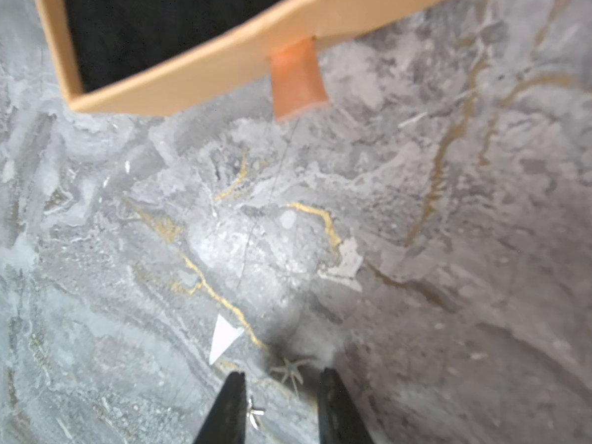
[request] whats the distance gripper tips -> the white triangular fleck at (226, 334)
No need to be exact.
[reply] Approximately 3 cm
